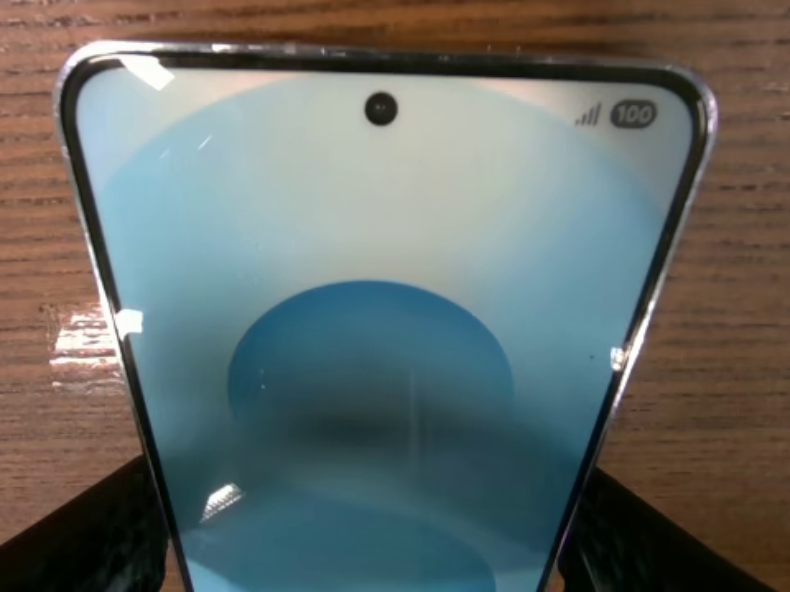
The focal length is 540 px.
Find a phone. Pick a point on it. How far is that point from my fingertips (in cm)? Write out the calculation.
Where the fingertips would meet: pixel (362, 486), depth ≈ 9.5 cm
Phone: pixel (384, 221), depth ≈ 6.0 cm
Ahead = object depth - fingertip depth = 6.0 - 9.5 = -3.5 cm
Right of the fingertips ≈ 0.3 cm
Down from the fingertips ≈ -4.2 cm
Distance = sqrt(ahead^2 + right^2 + down^2) = sqrt((-3.5)^2 + 0.3^2 + (-4.2)^2) = 5.5 cm
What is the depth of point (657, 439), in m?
0.094
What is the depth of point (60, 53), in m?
0.061
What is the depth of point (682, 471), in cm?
9.8
